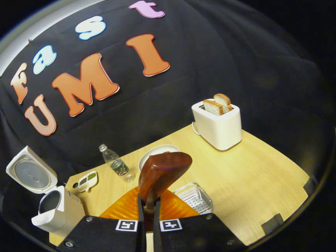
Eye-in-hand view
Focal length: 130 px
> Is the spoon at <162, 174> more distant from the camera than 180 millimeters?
no
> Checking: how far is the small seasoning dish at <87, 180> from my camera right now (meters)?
The camera is 0.555 meters from the small seasoning dish at <87, 180>.
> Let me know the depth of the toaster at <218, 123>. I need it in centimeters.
I'd estimate 39.9 centimeters.
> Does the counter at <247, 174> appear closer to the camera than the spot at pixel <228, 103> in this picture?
yes
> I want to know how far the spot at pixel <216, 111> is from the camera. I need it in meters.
Looks like 0.426 meters.
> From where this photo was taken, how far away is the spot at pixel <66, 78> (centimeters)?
It's roughly 48.8 centimeters from the lens.
